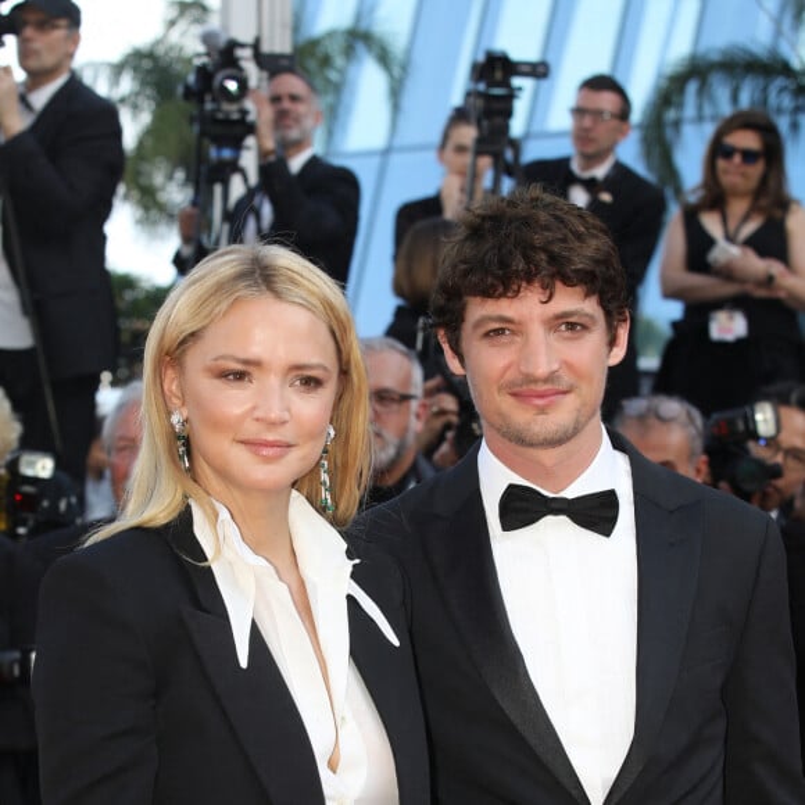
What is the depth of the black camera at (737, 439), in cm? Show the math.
Edge pixels: (749, 404), (749, 502)
True size ≈ 29.7 cm
Size in pixels = 502 - 404 = 98 px
Focal length ≈ 1530 px
Depth = focal length × true size / size in pixels = 1530 × 29.7 / 98 = 463.7 cm
